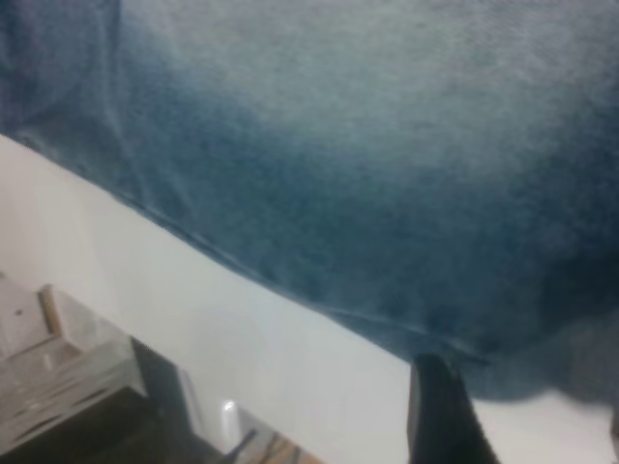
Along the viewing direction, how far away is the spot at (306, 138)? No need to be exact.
18 centimetres.
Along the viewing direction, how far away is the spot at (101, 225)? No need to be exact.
31 centimetres.
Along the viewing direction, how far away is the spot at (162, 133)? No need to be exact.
23 centimetres.
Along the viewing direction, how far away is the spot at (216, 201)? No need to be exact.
22 centimetres.
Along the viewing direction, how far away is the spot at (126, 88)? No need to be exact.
23 centimetres.
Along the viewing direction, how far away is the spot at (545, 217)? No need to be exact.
14 centimetres.
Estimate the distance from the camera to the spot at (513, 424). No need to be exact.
17 centimetres.
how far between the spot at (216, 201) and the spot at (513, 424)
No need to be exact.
12 centimetres.
